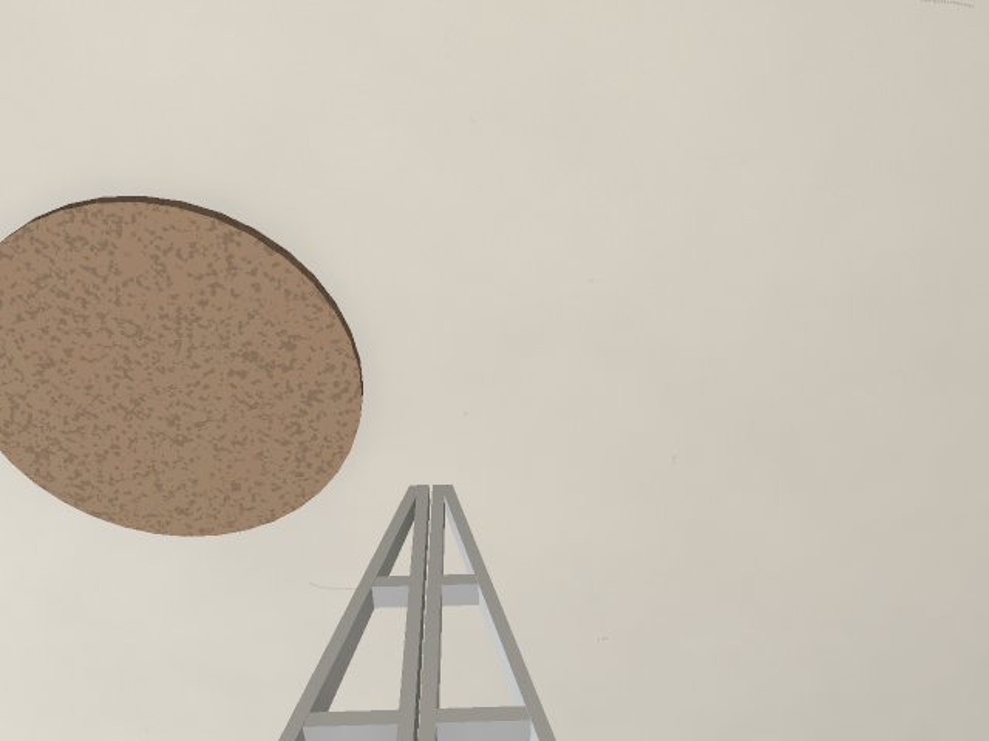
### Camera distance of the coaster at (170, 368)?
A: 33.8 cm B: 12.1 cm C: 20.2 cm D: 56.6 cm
C

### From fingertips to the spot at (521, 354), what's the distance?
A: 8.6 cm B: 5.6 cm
B

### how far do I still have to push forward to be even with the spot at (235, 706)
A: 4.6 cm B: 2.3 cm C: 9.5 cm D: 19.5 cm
A

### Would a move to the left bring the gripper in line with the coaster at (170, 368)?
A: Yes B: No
A

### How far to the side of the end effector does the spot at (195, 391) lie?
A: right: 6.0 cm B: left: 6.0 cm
B

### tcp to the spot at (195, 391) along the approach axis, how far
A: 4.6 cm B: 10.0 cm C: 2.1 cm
A

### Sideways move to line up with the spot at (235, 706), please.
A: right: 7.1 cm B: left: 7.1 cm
B

